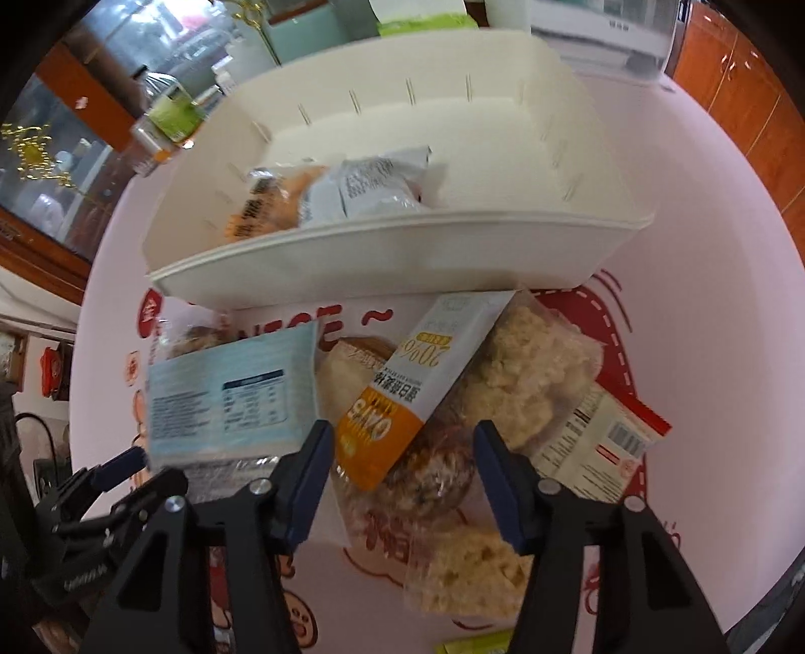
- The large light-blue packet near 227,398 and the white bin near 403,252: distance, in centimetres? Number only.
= 12.6
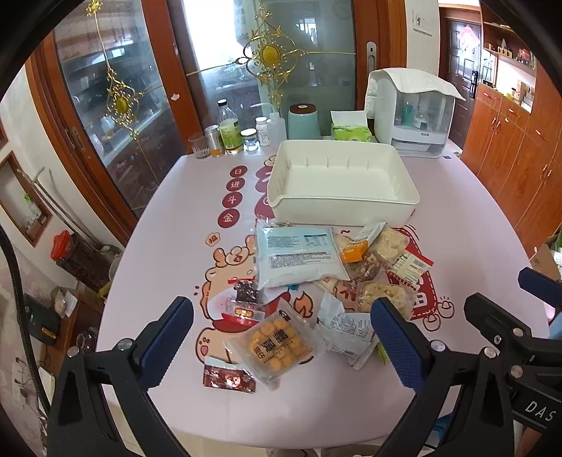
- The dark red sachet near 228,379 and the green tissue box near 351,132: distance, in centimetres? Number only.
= 72.3
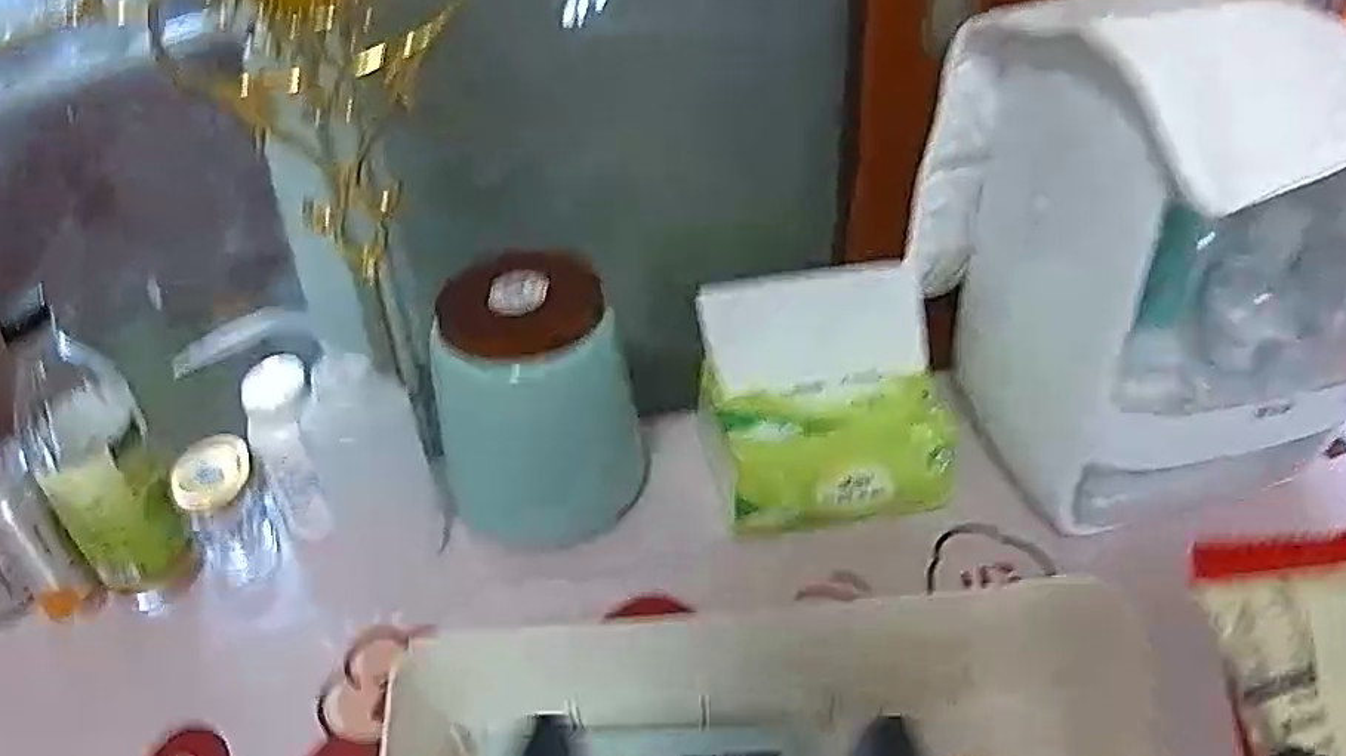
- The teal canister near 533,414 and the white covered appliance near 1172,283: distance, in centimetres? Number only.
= 32.5
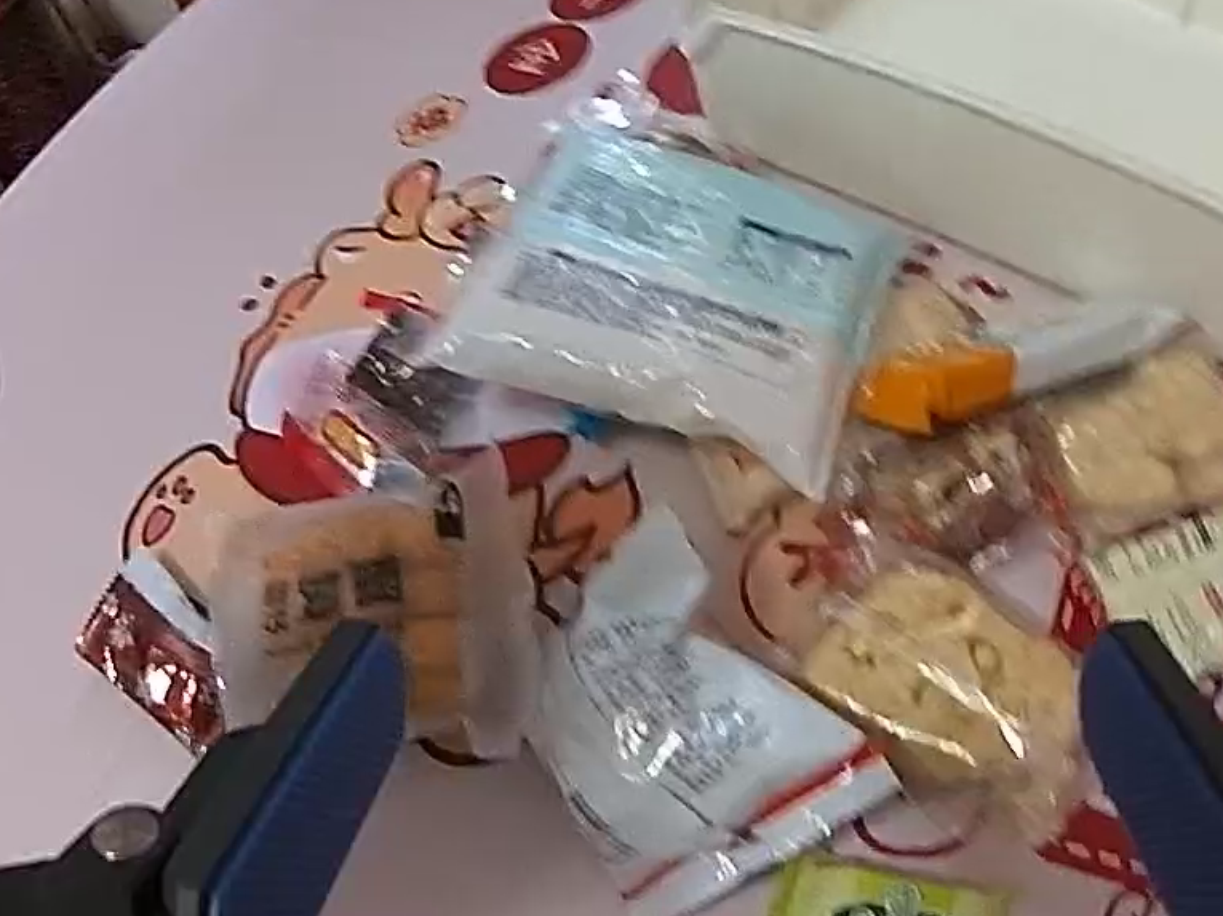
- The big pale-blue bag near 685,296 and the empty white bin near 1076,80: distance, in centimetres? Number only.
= 26.0
